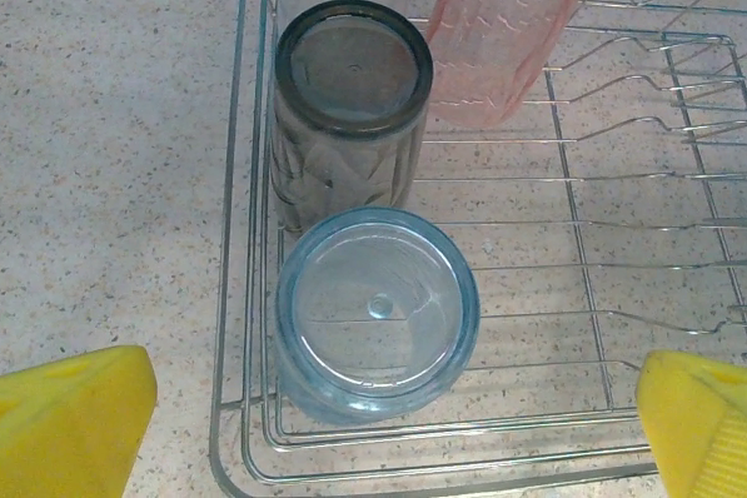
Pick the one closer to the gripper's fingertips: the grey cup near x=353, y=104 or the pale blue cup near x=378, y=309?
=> The pale blue cup
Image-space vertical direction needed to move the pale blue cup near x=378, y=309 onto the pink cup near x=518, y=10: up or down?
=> Up
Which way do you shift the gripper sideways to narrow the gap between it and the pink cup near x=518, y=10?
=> Right
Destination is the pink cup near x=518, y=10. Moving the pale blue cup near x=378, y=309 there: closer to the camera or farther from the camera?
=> Farther
